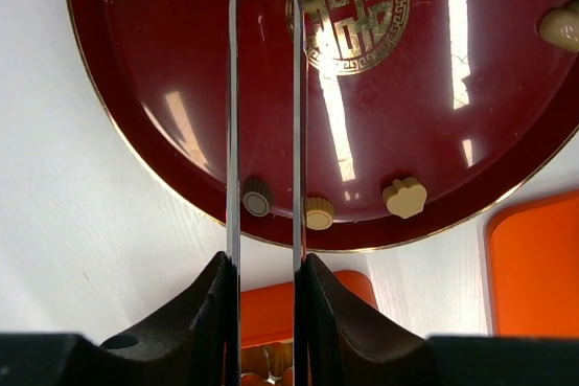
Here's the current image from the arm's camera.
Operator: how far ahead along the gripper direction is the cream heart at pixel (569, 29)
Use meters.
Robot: 0.137m
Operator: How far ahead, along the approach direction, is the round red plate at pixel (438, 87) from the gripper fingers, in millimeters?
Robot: 136mm
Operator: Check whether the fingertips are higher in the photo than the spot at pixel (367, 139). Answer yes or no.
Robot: no
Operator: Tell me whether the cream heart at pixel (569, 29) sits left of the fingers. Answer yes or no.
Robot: no
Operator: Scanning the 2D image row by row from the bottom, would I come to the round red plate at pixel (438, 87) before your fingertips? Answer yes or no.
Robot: no
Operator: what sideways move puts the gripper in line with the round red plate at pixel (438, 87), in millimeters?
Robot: 105mm to the right
